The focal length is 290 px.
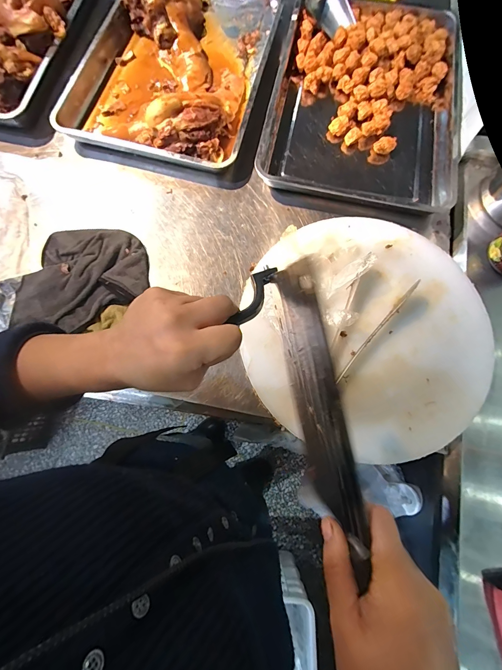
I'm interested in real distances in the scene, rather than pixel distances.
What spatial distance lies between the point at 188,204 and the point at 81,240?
219mm

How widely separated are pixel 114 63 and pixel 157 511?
928 millimetres

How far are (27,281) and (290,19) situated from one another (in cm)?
84.4

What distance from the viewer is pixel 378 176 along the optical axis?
61.8 centimetres

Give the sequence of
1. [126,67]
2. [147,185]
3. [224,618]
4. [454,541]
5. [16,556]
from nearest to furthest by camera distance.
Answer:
[16,556], [224,618], [454,541], [147,185], [126,67]

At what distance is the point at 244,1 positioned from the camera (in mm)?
750

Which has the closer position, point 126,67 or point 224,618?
point 224,618

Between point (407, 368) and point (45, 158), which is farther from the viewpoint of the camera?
point (45, 158)

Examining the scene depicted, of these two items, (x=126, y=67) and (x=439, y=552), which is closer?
(x=439, y=552)

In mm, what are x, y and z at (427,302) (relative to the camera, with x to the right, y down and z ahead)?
(312, -59, 522)

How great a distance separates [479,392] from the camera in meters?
0.50

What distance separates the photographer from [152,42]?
2.278 feet

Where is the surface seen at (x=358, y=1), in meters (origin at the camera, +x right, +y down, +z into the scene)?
(0.276, -0.857, 0.727)

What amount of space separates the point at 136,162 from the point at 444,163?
65.5cm

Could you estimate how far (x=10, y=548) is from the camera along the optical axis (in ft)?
0.58

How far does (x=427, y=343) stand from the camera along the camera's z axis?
0.51 meters

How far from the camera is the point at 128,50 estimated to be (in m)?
0.68

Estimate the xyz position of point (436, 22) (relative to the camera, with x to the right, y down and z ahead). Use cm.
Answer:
(44.9, -75.9, 69.1)

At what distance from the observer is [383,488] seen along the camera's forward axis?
58.8 cm

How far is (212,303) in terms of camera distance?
0.21 metres

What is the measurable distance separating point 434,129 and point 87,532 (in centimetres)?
92.5

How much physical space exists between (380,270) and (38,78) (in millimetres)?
830

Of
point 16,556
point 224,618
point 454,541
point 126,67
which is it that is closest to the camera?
point 16,556
